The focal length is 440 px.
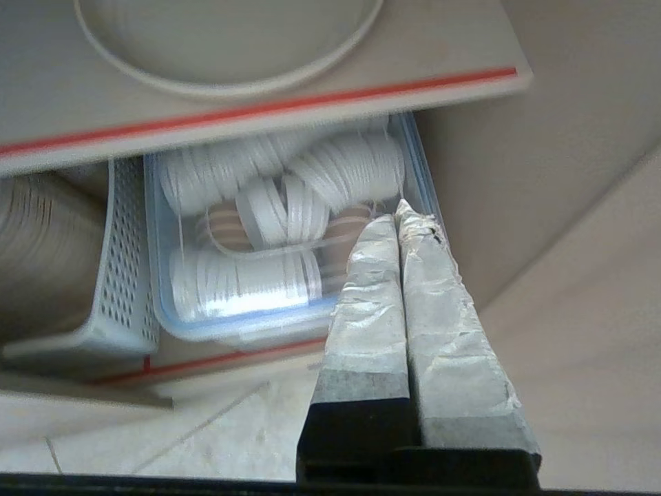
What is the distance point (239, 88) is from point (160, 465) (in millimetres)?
621

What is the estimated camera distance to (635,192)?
209 millimetres

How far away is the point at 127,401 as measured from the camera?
516 millimetres

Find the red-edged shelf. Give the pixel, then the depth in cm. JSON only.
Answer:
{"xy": [462, 69], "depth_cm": 29.2}

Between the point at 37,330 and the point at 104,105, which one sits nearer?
the point at 104,105

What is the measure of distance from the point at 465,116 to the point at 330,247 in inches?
7.81

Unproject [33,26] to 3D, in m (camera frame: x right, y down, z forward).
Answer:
(-0.207, -0.155, 0.325)

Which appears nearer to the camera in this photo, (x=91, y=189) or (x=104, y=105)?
(x=104, y=105)

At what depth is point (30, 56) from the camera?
31.4cm

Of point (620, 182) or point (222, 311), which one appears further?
point (222, 311)

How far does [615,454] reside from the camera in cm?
28.2

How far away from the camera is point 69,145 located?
28.7 cm

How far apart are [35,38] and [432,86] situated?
0.28 m

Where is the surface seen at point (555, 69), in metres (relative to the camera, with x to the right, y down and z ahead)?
(0.135, -0.107, 0.255)

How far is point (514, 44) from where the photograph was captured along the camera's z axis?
11.73 inches

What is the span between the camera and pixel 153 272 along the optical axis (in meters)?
0.47

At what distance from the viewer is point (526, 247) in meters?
0.34

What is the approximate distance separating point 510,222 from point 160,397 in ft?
1.69
